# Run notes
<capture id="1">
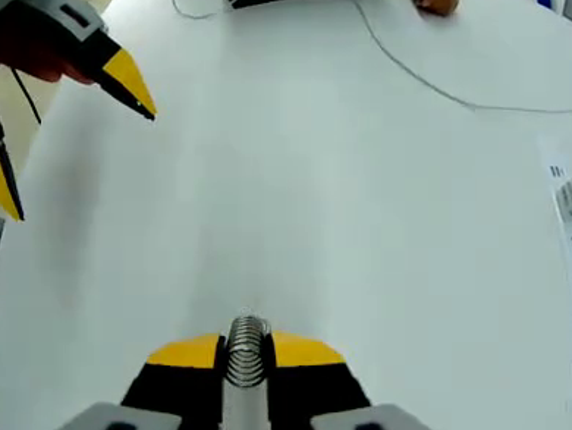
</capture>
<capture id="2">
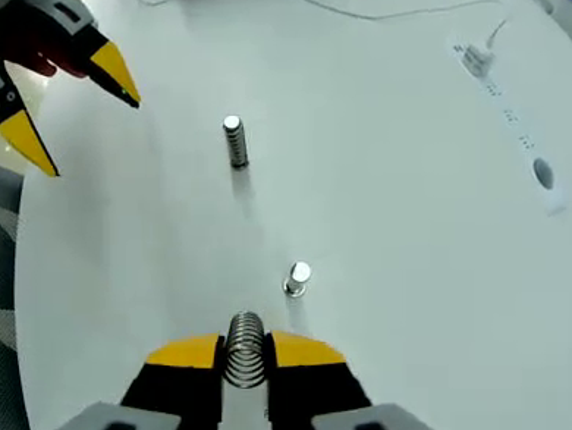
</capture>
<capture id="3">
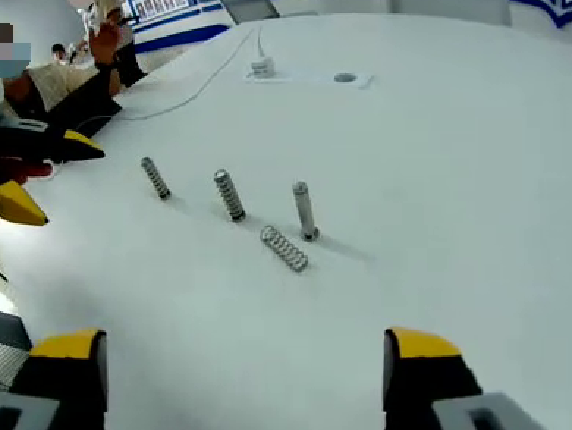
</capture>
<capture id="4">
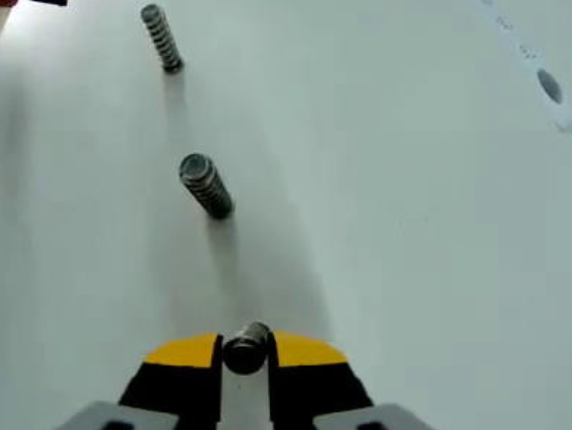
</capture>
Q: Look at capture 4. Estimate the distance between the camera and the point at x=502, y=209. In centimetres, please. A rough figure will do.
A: about 18 centimetres
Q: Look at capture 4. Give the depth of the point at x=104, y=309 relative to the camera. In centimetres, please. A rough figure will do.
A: about 15 centimetres
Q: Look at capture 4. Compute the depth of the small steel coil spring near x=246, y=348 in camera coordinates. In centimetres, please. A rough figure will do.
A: about 11 centimetres
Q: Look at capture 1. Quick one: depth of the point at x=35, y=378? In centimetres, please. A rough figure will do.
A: about 17 centimetres
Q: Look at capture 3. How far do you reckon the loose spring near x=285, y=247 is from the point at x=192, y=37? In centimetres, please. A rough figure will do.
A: about 322 centimetres
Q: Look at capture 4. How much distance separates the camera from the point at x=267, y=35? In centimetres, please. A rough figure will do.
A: about 21 centimetres
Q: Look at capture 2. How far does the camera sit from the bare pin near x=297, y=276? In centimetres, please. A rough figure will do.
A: about 17 centimetres
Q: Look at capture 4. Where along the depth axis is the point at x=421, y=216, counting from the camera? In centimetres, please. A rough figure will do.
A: about 17 centimetres
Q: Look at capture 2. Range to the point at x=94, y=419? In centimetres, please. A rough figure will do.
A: about 5 centimetres
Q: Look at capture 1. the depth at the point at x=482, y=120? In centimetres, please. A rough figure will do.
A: about 27 centimetres
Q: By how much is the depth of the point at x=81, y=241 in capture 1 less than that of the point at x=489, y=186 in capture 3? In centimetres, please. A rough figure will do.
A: 5 centimetres
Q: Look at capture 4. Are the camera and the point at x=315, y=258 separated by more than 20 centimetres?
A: no
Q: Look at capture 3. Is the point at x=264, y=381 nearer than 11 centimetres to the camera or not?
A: no
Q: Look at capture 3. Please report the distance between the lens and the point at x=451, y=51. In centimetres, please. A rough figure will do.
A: about 51 centimetres
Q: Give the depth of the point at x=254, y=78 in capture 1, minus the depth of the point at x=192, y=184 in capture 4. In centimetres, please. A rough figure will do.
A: 16 centimetres
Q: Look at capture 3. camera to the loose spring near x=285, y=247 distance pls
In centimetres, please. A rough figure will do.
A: about 26 centimetres
